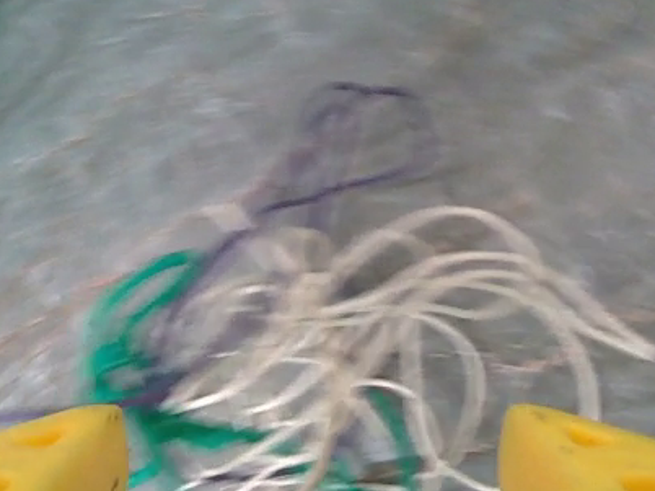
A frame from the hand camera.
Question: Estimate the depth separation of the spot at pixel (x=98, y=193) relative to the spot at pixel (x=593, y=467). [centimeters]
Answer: 15.2 cm.

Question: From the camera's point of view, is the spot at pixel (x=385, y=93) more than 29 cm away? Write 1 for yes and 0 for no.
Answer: 0

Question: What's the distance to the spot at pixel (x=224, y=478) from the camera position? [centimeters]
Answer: 20.3 cm.

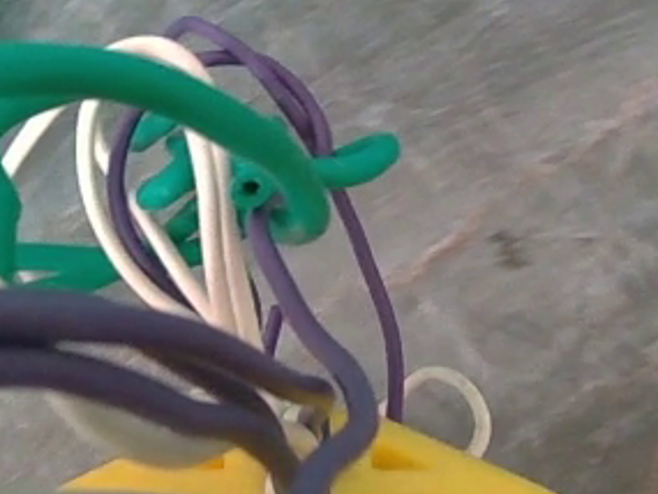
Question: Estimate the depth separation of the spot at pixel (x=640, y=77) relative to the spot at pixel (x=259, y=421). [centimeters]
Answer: 9.6 cm.

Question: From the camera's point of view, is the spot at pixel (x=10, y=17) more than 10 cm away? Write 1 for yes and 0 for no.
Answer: 1

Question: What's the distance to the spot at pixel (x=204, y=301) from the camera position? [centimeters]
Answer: 10.5 cm.

